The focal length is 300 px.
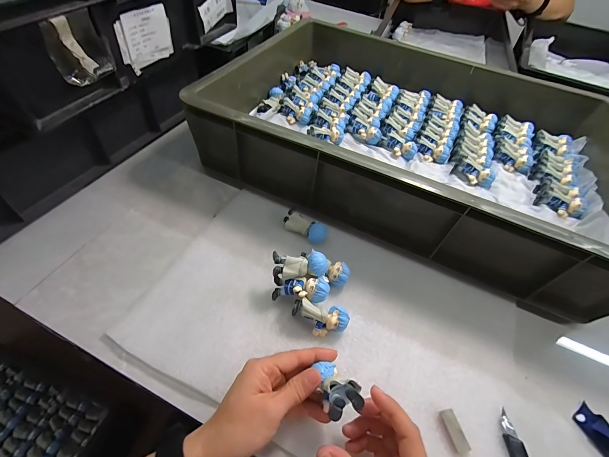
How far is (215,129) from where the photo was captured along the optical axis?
0.416m

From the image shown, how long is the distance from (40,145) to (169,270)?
0.717ft

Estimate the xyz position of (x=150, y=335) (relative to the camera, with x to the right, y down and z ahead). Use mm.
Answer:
(-163, 113, 323)

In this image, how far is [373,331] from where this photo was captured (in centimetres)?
35.2

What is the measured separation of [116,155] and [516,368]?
612mm

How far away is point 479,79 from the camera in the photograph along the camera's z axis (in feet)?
1.935

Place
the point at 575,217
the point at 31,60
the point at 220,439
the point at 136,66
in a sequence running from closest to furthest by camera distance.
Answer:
the point at 220,439 < the point at 31,60 < the point at 136,66 < the point at 575,217

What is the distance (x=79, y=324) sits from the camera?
0.332 meters

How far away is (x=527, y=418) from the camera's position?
1.019ft

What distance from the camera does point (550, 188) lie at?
0.461 metres

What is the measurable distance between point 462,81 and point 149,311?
2.196 ft

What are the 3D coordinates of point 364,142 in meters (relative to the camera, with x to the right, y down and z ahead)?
(0.105, -0.151, 0.536)

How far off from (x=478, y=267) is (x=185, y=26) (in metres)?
0.538

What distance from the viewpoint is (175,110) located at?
548mm

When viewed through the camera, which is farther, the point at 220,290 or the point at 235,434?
the point at 220,290

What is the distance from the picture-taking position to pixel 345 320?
1.097 ft

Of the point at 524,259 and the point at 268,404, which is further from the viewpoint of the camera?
the point at 524,259

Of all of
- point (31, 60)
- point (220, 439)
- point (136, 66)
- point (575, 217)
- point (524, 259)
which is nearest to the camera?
point (220, 439)

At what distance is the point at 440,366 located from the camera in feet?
1.096

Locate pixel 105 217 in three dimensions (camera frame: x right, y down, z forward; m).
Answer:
(-0.280, -0.016, 0.426)

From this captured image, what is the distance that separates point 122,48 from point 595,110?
0.743m

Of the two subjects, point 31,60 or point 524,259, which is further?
point 524,259

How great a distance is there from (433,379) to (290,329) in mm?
160
